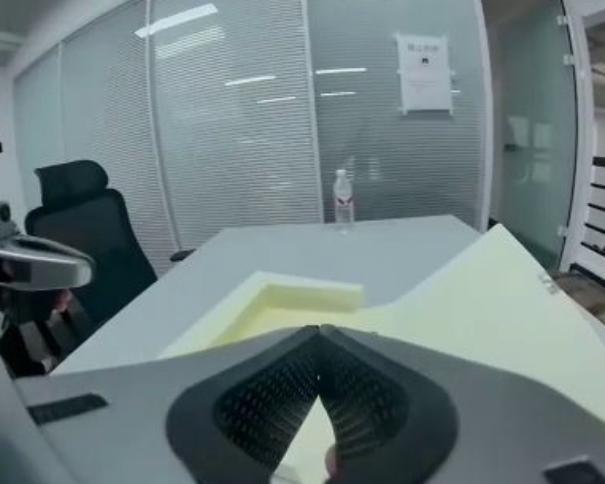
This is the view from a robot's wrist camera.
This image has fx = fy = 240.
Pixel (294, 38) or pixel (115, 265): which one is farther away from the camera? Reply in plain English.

Pixel (294, 38) is the farther one.

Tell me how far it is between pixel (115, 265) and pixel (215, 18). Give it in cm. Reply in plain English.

Best guess: 150.2 centimetres.

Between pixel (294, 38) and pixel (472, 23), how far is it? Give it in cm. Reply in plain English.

My estimate is 112.0 centimetres.

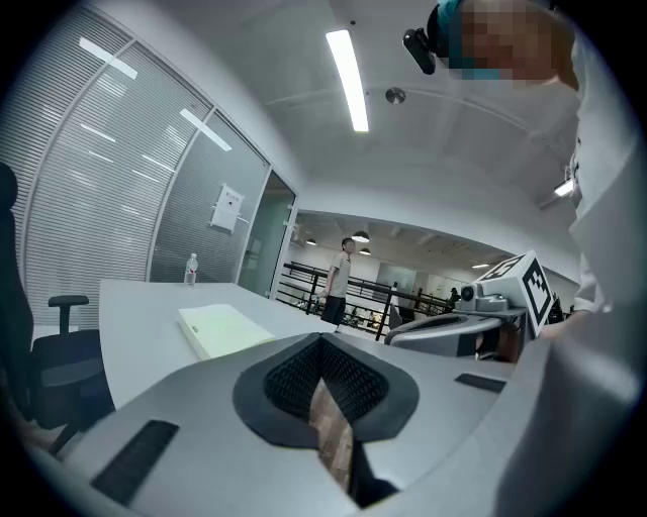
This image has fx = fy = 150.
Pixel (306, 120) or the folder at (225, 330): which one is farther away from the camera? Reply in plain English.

Pixel (306, 120) is the farther one.

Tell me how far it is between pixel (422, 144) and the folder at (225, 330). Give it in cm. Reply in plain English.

Best guess: 357.7 centimetres.

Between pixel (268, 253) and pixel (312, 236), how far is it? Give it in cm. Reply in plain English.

My estimate is 320.3 centimetres.

